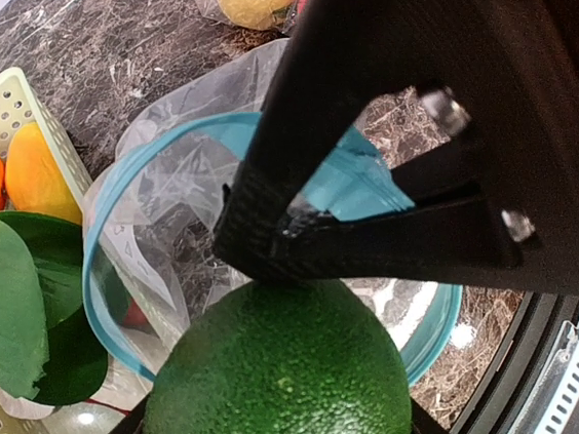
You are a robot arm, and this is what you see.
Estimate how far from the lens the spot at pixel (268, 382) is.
Roughly 6.1 centimeters

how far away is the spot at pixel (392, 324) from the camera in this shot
Roughly 24.2 centimeters

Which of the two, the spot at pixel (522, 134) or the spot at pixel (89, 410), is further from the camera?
The spot at pixel (89, 410)

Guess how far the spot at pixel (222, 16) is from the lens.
Roughly 27.3 centimeters

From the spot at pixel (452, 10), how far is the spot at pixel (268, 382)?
Roughly 6.3 centimeters

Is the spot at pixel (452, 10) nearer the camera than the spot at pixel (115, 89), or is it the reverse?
The spot at pixel (452, 10)

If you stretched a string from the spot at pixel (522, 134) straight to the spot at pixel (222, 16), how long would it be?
Roughly 30.5 centimeters

